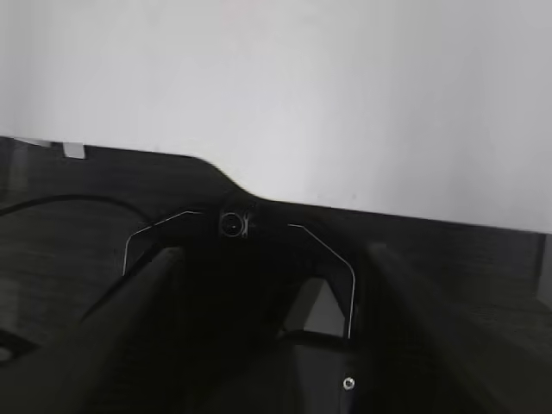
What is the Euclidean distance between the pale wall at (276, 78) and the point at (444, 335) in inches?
8.9in

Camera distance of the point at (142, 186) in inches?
13.0in

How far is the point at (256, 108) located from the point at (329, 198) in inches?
3.0in

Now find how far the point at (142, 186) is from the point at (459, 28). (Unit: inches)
9.6in

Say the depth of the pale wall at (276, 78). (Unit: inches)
10.8in

